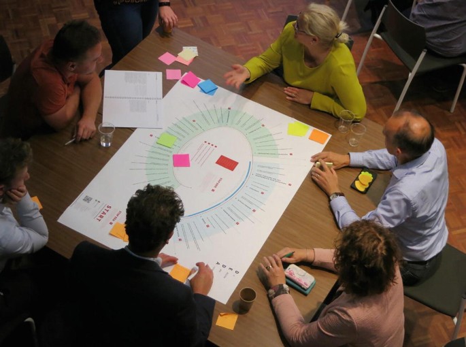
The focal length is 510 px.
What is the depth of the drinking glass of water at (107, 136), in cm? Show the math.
Endpoints: (106, 122), (106, 147)
Physical span ≈ 13.9 cm
Apparent span = 147 − 122 = 25 px
Depth = focal length × physical span ÷ apparent span = 510 × 13.9 ÷ 25 = 283.6 cm
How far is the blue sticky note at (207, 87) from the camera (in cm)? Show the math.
Endpoints: (199, 82), (213, 94)
Physical span ≈ 11.4 cm
Apparent span = √((213 − 199)² + (94 − 82)²) = 18 px
Depth = focal length × physical span ÷ apparent span = 510 × 11.4 ÷ 18 = 323.0 cm
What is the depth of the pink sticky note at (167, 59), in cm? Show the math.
Endpoints: (158, 58), (176, 57)
Physical span ≈ 11.6 cm
Apparent span = √((176 − 158)² + (58 − 57)²) = 18 px
Depth = focal length × physical span ÷ apparent span = 510 × 11.6 ÷ 18 = 328.7 cm
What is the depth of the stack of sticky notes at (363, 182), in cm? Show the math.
Endpoints: (370, 170), (357, 191)
Physical span ≈ 13.6 cm
Apparent span = √((370 − 357)² + (191 − 170)²) = 25 px
Depth = focal length × physical span ÷ apparent span = 510 × 13.6 ÷ 25 = 277.4 cm
